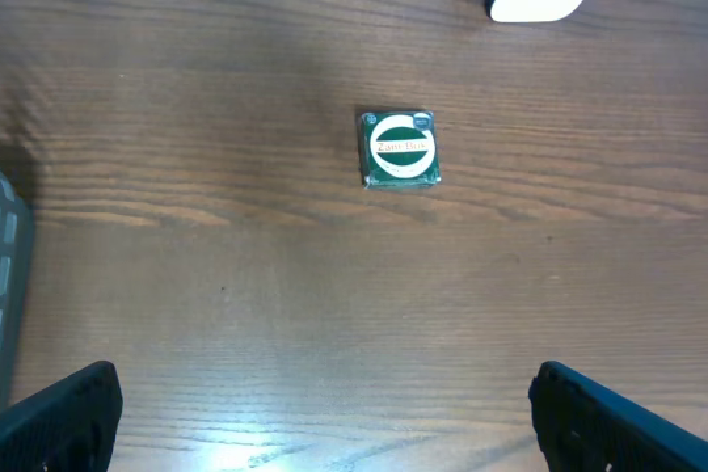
How wide is the green packet located at (x=399, y=150), for grasping purposes? Tell me briefly.

The green packet located at (x=399, y=150): about 6.5 centimeters.

